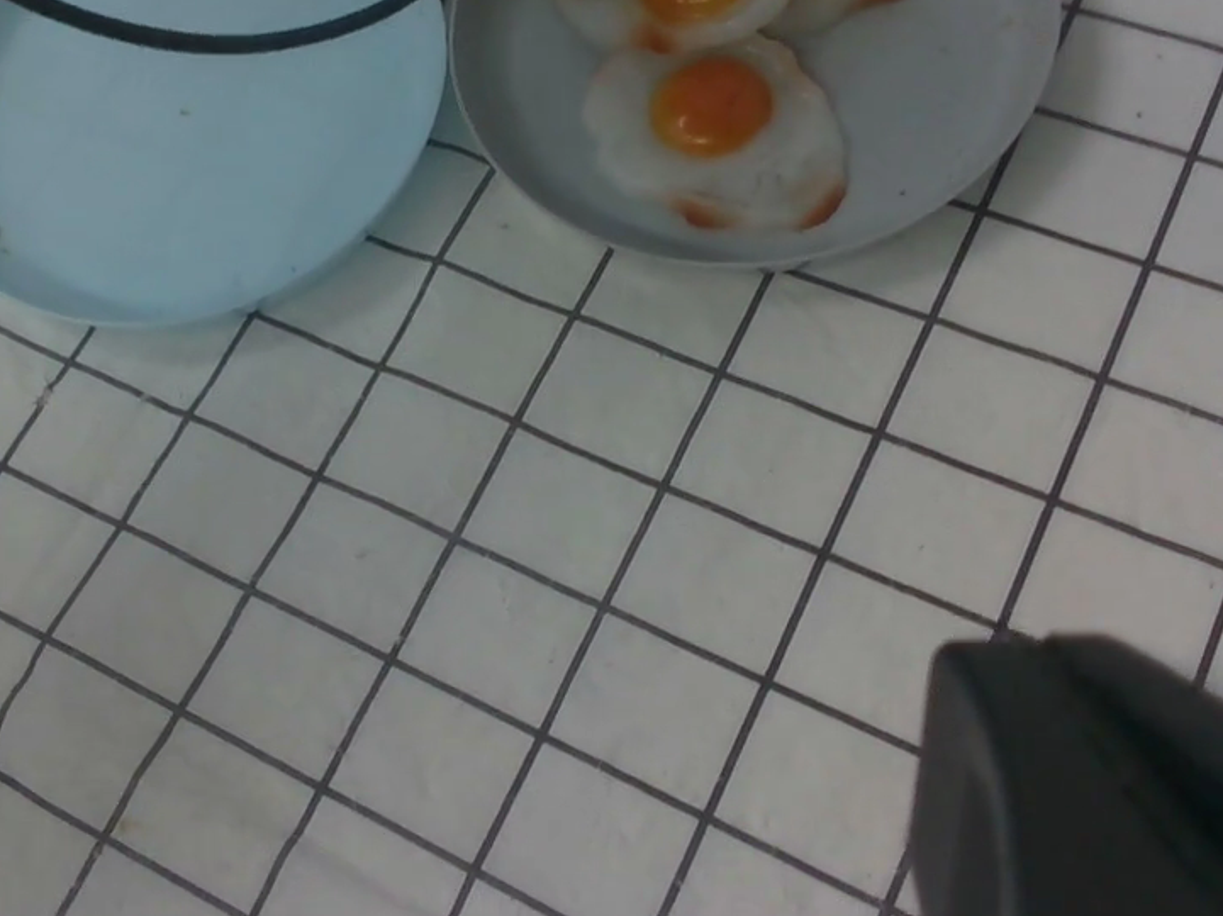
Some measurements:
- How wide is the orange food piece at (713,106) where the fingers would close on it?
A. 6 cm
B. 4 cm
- B.
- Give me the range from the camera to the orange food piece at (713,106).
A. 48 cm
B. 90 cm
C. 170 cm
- A.
